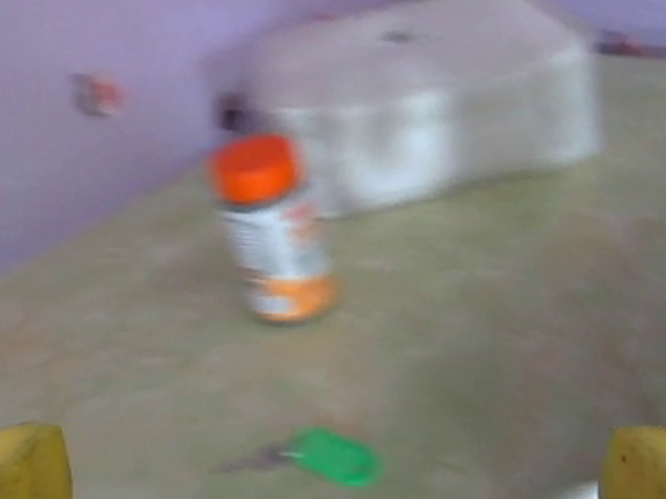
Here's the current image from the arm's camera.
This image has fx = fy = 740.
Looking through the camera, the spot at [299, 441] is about 37.5 centimetres away.
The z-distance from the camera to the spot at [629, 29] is 76.0 centimetres.
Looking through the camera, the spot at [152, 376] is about 45.0 centimetres away.
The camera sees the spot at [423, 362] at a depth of 40.9 centimetres.
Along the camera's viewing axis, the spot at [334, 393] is 40.4 centimetres out.
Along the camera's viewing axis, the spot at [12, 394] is 46.3 centimetres out.
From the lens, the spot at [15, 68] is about 60.0 centimetres away.
